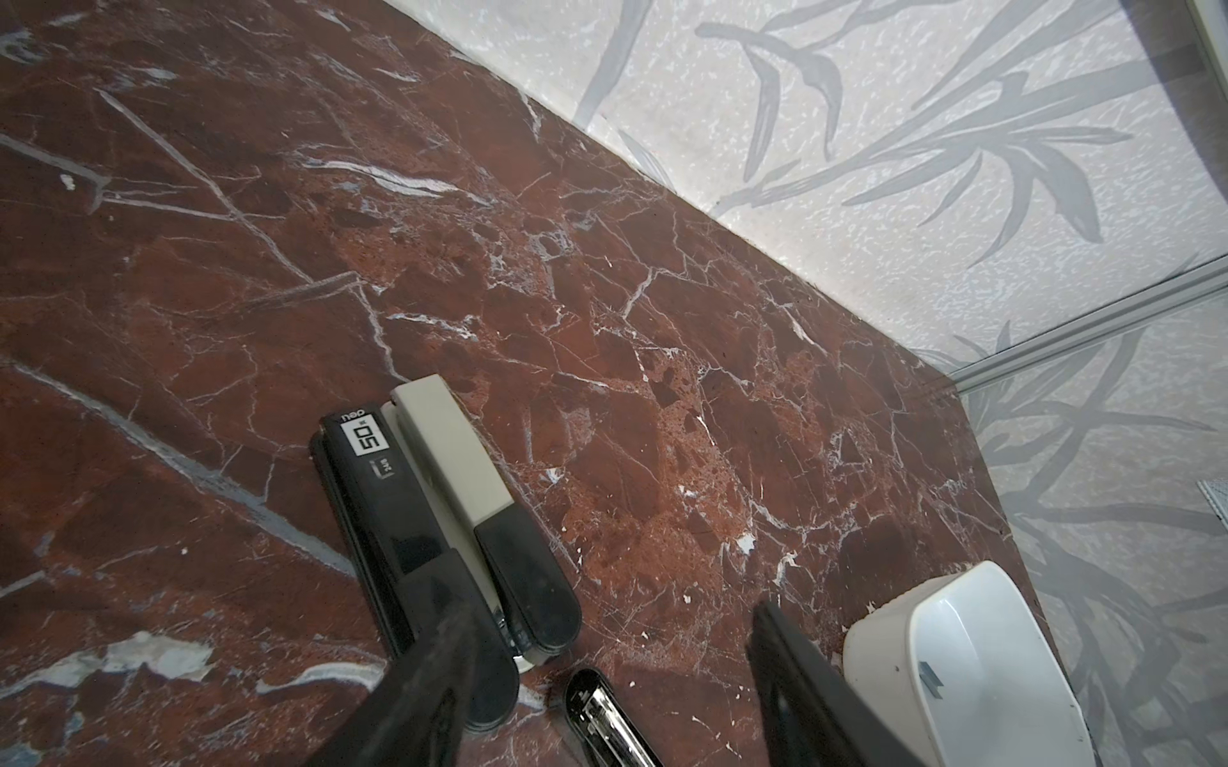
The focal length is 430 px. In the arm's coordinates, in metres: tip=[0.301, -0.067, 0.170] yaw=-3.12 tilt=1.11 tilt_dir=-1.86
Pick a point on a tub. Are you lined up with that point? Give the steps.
Tub: pixel (883, 638)
Going straight down, the gripper lands at: (433, 653)
Gap right in the picture ~ 0.315 m
Gap up in the picture ~ 0.010 m
Picture right, in the arm's axes = (cos(yaw), sin(yaw)) = (cos(-3.12), sin(-3.12)) = (-1.000, -0.022)
Picture up, in the arm's axes = (-sin(yaw), cos(yaw)) = (0.022, -1.000)
Move = gap right * picture right + gap up * picture up = 0.315 * (-1.000, -0.022) + 0.010 * (0.022, -1.000) = (-0.315, -0.017) m
Goal = tip + move = (0.301, -0.067) + (-0.315, -0.017) = (-0.014, -0.084) m
Length of the move = sqrt((-0.315)**2 + (-0.017)**2) = 0.315 m
Lined up (within 0.02 m)? 0.315 >= 0.02, so no
